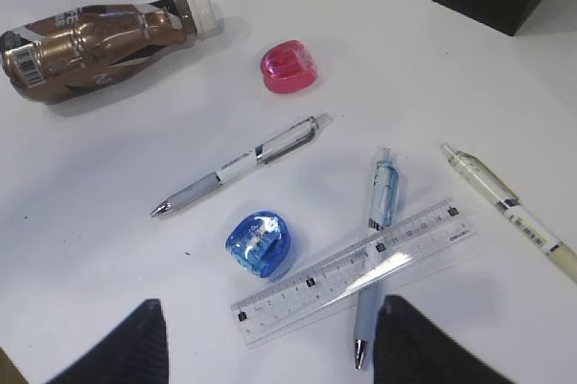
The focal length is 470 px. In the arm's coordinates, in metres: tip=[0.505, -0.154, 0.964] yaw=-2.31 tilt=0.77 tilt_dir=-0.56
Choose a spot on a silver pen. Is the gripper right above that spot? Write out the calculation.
Silver pen: at (241, 165)
Spot straight below the gripper: (310, 344)
Offset right in the picture ≈ -0.046 m
Offset up in the picture ≈ 0.126 m
Picture right, in the arm's axes = (cos(yaw), sin(yaw)) = (cos(-2.31), sin(-2.31)) = (-0.674, -0.739)
Picture up, in the arm's axes = (-sin(yaw), cos(yaw)) = (0.739, -0.674)
Move = offset right × picture right + offset up × picture up = -0.046 × (-0.674, -0.739) + 0.126 × (0.739, -0.674) = (0.124, -0.051) m
Target = tip + move = (0.505, -0.154) + (0.124, -0.051) = (0.629, -0.205) m
Distance to move = √(0.124² + (-0.051)²) = 0.134 m
Lined up (within 0.02 m)? 0.134 ≥ 0.02, so no
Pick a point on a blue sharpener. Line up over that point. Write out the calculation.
Blue sharpener: at (259, 243)
Spot straight below the gripper: (310, 344)
Offset right in the picture ≈ -0.030 m
Offset up in the picture ≈ 0.063 m
Picture right, in the arm's axes = (cos(yaw), sin(yaw)) = (cos(-2.31), sin(-2.31)) = (-0.674, -0.739)
Picture up, in the arm's axes = (-sin(yaw), cos(yaw)) = (0.739, -0.674)
Move = offset right × picture right + offset up × picture up = -0.030 × (-0.674, -0.739) + 0.063 × (0.739, -0.674) = (0.067, -0.020) m
Target = tip + move = (0.505, -0.154) + (0.067, -0.020) = (0.572, -0.174) m
Distance to move = √(0.067² + (-0.020)²) = 0.070 m
Lined up before the move (within 0.02 m)? 0.070 ≥ 0.02, so no
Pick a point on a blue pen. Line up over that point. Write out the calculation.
Blue pen: at (382, 199)
Spot straight below the gripper: (310, 344)
Offset right in the picture ≈ 0.052 m
Offset up in the picture ≈ 0.092 m
Picture right, in the arm's axes = (cos(yaw), sin(yaw)) = (cos(-2.31), sin(-2.31)) = (-0.674, -0.739)
Picture up, in the arm's axes = (-sin(yaw), cos(yaw)) = (0.739, -0.674)
Move = offset right × picture right + offset up × picture up = 0.052 × (-0.674, -0.739) + 0.092 × (0.739, -0.674) = (0.033, -0.100) m
Target = tip + move = (0.505, -0.154) + (0.033, -0.100) = (0.538, -0.254) m
Distance to move = √(0.033² + (-0.100)²) = 0.105 m
Lined up before the move (within 0.02 m)? 0.105 ≥ 0.02, so no
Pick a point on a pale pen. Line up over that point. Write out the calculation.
Pale pen: at (516, 216)
Spot straight below the gripper: (310, 344)
Offset right in the picture ≈ 0.132 m
Offset up in the picture ≈ 0.075 m
Picture right, in the arm's axes = (cos(yaw), sin(yaw)) = (cos(-2.31), sin(-2.31)) = (-0.674, -0.739)
Picture up, in the arm's axes = (-sin(yaw), cos(yaw)) = (0.739, -0.674)
Move = offset right × picture right + offset up × picture up = 0.132 × (-0.674, -0.739) + 0.075 × (0.739, -0.674) = (-0.034, -0.148) m
Target = tip + move = (0.505, -0.154) + (-0.034, -0.148) = (0.471, -0.302) m
Distance to move = √((-0.034)² + (-0.148)²) = 0.152 m
Lined up before the move (within 0.02 m)? 0.152 ≥ 0.02, so no
